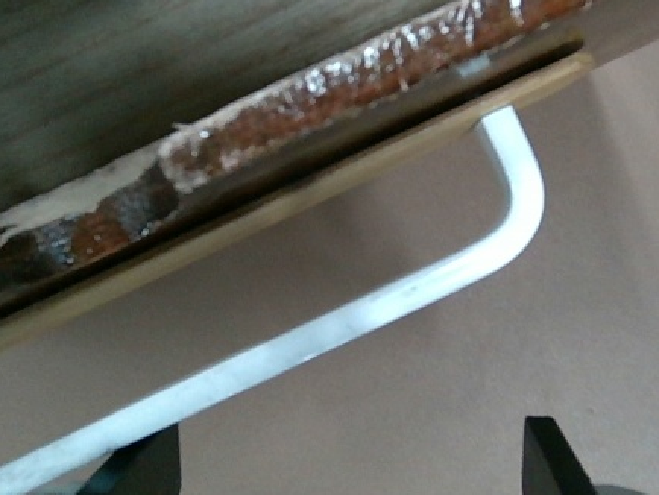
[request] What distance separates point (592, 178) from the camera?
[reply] Estimated at 26.9 centimeters.
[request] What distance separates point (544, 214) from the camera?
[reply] Estimated at 27.1 centimeters.
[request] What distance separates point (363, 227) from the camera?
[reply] Estimated at 27.9 centimeters.
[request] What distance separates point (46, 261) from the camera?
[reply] Estimated at 9.9 centimeters.
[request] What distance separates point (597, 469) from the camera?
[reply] Estimated at 26.6 centimeters.
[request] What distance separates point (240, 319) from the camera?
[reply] Estimated at 28.4 centimeters.
